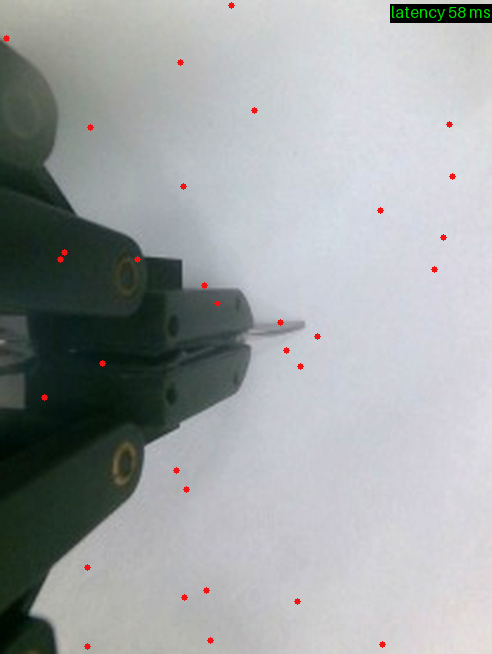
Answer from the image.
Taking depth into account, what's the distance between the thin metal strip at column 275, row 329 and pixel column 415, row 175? 5.6 cm
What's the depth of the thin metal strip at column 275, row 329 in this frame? 12.1 cm
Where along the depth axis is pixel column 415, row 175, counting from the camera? 13.2 cm
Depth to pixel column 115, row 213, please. 11.3 cm
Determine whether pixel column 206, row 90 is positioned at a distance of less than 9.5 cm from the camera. No
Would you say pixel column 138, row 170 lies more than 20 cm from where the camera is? No
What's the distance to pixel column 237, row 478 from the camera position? 11.7 cm
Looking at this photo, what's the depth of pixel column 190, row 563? 11.4 cm
